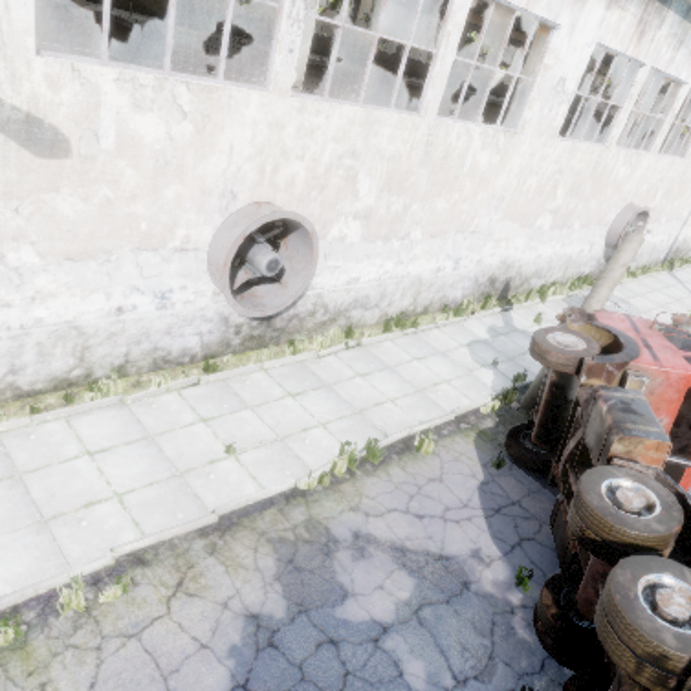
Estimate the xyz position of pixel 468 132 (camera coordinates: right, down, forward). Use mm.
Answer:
(2989, -5143, 14078)

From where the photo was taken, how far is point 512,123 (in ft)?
66.5

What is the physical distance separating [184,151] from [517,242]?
39.9 feet

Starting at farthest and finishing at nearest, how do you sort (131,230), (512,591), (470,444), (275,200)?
(470,444) → (275,200) → (131,230) → (512,591)

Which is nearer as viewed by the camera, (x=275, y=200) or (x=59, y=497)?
(x=59, y=497)

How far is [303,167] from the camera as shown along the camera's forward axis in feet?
37.3

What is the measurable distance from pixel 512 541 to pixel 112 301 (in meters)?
8.00

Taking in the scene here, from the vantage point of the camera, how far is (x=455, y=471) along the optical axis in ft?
36.9

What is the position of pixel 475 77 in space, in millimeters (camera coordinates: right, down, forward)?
(9200, -18807, 40885)

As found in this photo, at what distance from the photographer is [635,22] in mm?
16372

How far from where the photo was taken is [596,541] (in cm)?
711

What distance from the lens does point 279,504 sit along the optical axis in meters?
9.43

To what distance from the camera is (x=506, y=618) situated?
8.58 meters

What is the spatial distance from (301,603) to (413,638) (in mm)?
1592

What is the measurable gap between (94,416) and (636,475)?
8474 millimetres

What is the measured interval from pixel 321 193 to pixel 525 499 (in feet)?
23.8

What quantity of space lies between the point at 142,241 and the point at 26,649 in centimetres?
609

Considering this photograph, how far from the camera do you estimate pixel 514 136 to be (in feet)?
50.6

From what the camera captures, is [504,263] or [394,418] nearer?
[394,418]

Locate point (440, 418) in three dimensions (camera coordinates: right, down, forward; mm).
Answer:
(2051, 1564, 12436)

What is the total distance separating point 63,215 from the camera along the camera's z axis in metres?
8.90

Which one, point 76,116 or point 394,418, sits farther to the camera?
point 394,418

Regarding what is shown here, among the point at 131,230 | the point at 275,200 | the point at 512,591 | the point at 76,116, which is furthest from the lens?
the point at 275,200
